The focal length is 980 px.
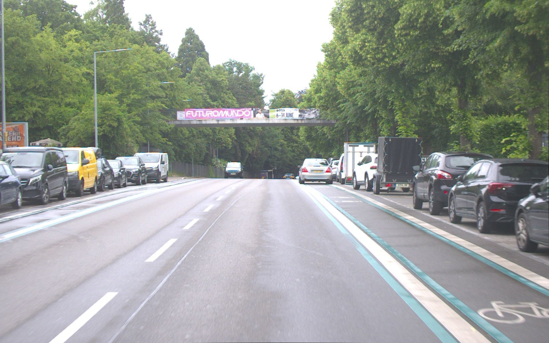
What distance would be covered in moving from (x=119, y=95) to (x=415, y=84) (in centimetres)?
3015

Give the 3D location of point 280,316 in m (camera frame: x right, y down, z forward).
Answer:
(0.07, 1.38, 9.14)

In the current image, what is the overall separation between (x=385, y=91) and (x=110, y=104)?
2427 cm

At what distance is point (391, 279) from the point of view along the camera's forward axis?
11.9 metres

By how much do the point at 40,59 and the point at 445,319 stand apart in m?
73.9

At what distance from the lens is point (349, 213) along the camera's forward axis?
2426 centimetres

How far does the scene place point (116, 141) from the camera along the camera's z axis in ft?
248

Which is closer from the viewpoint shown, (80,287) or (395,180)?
(80,287)

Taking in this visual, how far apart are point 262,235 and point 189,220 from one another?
434cm

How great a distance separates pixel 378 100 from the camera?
198ft

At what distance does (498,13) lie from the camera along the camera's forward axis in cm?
2647

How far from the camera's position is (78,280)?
463 inches

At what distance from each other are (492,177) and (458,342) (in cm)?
1138

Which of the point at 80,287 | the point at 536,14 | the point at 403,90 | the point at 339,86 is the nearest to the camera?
the point at 80,287

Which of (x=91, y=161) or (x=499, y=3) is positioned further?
(x=91, y=161)

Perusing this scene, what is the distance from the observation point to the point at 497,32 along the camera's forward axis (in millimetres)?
27028

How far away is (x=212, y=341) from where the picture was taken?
782cm

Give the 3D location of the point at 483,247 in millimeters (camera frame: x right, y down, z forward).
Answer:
(3404, 1275, 15849)

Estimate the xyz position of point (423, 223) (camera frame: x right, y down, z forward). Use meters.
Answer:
(3.22, 1.17, 20.82)

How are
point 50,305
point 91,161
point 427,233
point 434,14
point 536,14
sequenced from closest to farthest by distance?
point 50,305 → point 427,233 → point 536,14 → point 434,14 → point 91,161

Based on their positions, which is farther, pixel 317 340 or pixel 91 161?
pixel 91 161

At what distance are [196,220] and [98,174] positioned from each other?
19109 millimetres

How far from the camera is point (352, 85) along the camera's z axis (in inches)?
2633
